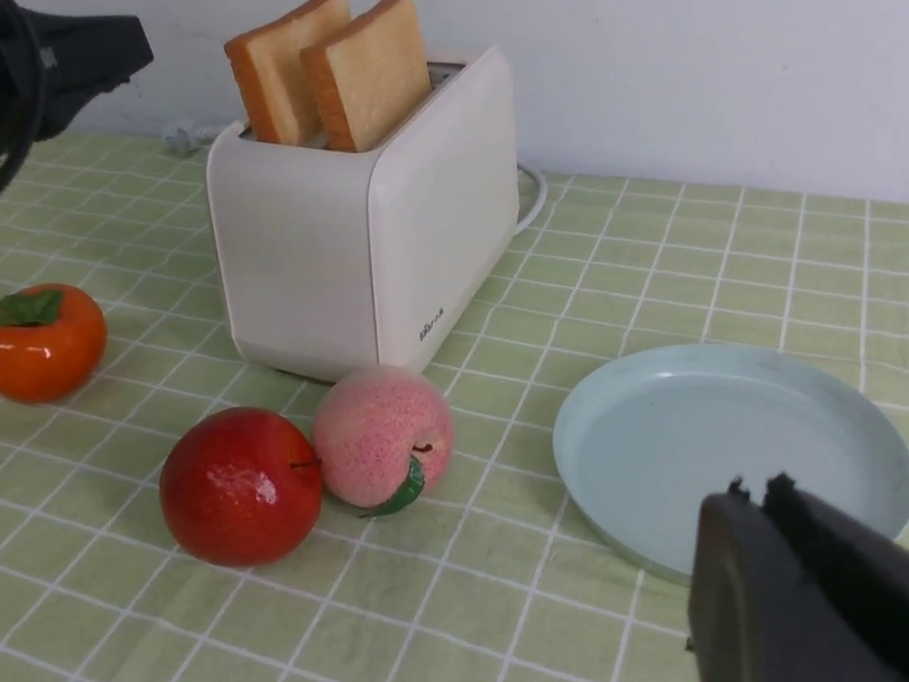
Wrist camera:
If the camera pans left, does the red apple at pixel (240, 478) leave the frame later or earlier than whatever is at the centre right now?
a. later
b. earlier
a

Which side of the pink peach at pixel (384, 414), right or left as the camera sees it, would you poke so that it slides closer to the orange persimmon at pixel (37, 335)?
a. right
b. left
a

If you flipped this picture across its horizontal axis, on which side of the red apple at pixel (240, 478) would the orange persimmon at pixel (37, 335) be: right or left?
a. left
b. right
a

